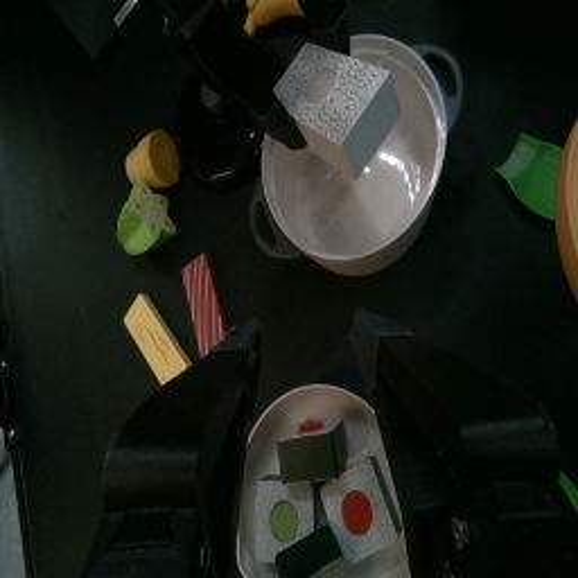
**Question:** between the pot at 373,193 and pixel 21,134 which is further from camera
[a] the pot at 373,193
[b] pixel 21,134
**Answer:** b

